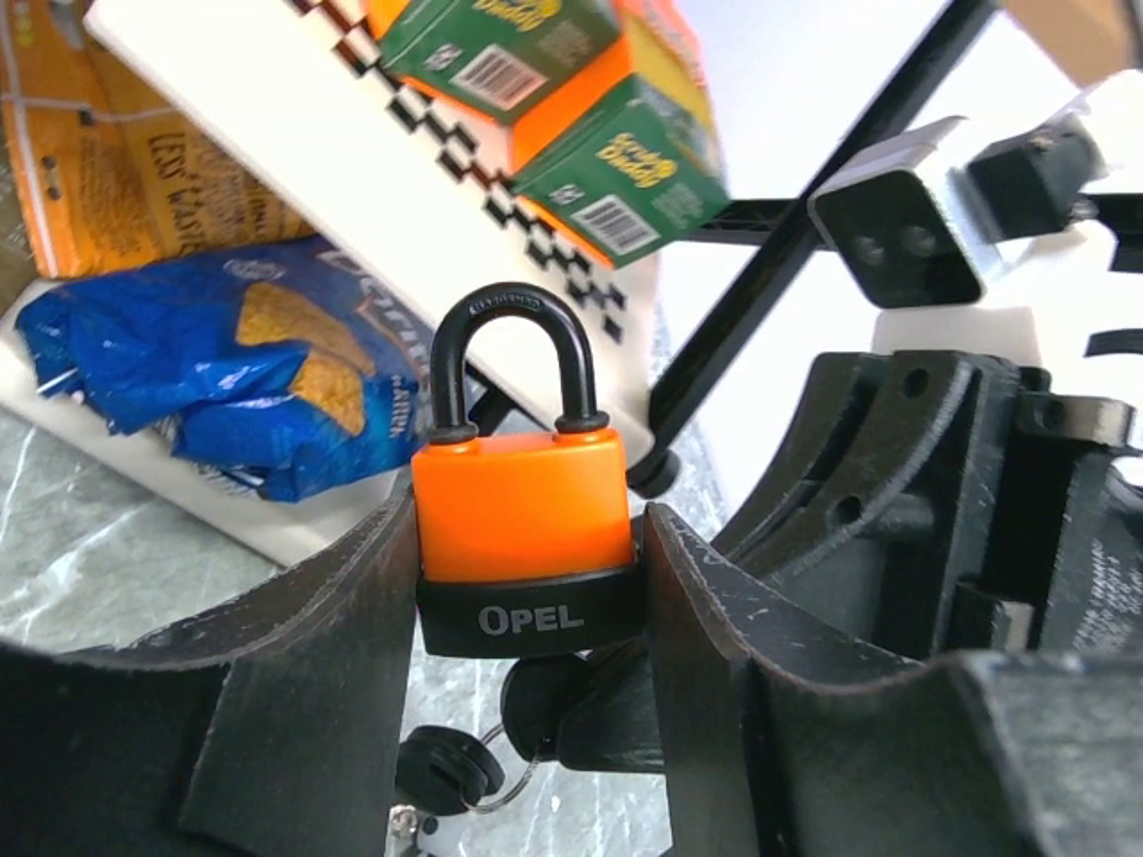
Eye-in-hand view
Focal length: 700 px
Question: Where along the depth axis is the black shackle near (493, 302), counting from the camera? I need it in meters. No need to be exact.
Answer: 0.13 m

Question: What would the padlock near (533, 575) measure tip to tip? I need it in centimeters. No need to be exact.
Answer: 7 cm

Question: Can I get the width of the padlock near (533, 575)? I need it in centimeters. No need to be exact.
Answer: 4 cm

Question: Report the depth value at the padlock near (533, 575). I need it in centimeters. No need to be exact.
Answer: 13 cm

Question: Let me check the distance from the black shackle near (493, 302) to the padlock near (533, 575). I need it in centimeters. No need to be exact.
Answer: 5 cm

